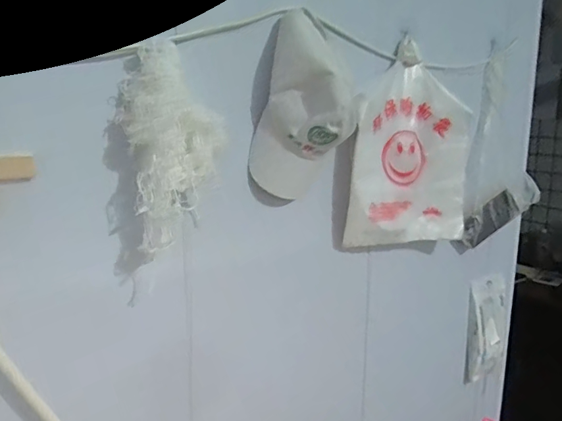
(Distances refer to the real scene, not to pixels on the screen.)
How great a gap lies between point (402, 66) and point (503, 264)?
0.613 m

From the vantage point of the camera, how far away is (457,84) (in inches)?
49.89

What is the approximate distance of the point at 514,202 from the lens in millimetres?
1203

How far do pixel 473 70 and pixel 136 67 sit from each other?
0.878m

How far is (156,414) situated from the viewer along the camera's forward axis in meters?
0.855

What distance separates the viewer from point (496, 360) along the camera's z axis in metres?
1.303

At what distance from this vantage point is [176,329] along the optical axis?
32.01 inches

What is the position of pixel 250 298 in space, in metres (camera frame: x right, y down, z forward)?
(-0.068, 0.197, 1.064)

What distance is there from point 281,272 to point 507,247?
620mm

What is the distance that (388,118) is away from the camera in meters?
0.959

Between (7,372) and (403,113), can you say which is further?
(403,113)

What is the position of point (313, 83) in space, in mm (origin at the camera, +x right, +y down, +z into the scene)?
(52, -202, 759)

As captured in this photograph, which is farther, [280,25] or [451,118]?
[451,118]

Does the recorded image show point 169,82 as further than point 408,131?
No

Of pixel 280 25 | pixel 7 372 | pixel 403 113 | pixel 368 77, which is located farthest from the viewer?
pixel 403 113

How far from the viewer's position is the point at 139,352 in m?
0.829

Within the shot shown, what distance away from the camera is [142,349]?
0.827 meters

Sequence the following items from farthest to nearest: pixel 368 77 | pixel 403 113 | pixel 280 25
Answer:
pixel 403 113 → pixel 368 77 → pixel 280 25

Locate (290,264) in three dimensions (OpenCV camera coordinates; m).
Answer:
(0.021, 0.117, 1.030)

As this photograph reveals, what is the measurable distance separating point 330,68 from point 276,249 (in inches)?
16.72

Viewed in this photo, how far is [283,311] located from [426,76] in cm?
59.7

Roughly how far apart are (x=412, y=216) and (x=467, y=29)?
0.651 metres

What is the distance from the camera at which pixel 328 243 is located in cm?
97.9
